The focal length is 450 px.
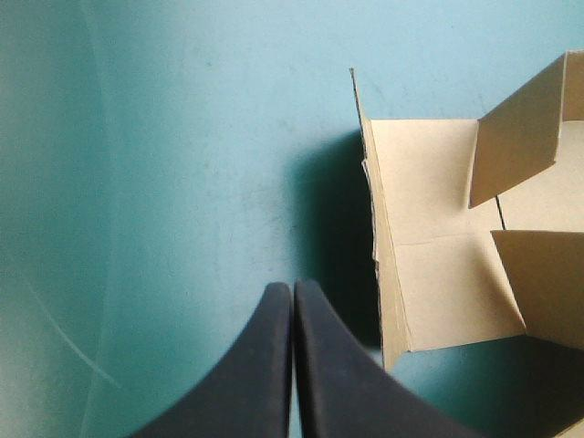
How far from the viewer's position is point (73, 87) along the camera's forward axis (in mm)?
323

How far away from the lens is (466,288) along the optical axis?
0.351 metres

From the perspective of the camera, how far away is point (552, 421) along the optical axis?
0.340m

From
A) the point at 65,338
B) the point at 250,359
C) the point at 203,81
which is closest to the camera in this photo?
the point at 250,359

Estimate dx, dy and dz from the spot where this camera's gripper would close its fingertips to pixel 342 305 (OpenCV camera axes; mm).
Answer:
(38, 47, 206)

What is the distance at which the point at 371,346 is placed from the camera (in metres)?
0.323

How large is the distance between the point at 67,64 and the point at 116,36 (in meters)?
0.042

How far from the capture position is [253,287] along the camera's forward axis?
0.314 metres

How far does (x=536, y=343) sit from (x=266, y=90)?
290mm

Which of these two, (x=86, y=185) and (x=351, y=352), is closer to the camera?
(x=351, y=352)

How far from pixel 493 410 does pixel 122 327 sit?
0.877 feet

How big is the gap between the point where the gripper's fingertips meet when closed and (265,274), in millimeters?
200

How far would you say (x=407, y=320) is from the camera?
0.332m

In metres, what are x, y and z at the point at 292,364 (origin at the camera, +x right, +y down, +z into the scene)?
(0.001, 0.039, 0.104)

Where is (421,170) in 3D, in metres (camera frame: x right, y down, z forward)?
(0.109, -0.022, 0.370)

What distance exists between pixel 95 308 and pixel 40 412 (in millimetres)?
63

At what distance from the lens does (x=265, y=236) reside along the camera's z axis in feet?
1.070

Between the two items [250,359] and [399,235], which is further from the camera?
[399,235]

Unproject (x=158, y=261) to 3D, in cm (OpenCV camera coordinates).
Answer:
(-8.7, 4.4, 30.3)

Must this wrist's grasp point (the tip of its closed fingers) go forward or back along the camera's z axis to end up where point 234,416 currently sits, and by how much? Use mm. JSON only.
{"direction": "back", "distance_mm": 57}

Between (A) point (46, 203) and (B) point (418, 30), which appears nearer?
(A) point (46, 203)

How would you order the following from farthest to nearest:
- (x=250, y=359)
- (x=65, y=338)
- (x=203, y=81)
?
(x=203, y=81) → (x=65, y=338) → (x=250, y=359)

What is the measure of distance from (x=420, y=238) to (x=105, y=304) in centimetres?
23.1

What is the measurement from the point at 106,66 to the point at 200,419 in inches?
12.71

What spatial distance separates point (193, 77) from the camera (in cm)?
34.9

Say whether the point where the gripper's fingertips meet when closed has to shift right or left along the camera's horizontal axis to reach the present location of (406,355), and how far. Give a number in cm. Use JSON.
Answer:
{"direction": "right", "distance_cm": 8.3}

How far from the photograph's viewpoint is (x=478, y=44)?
43.3 centimetres
